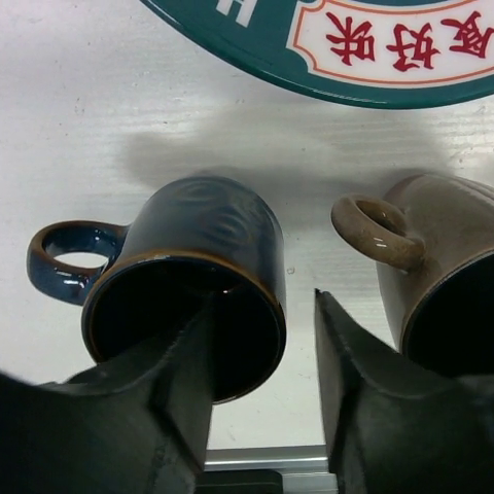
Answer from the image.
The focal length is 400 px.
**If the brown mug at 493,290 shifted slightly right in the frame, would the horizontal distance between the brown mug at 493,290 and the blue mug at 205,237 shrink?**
no

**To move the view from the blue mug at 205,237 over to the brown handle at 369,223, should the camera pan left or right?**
right

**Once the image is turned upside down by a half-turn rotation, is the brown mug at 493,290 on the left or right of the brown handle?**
left

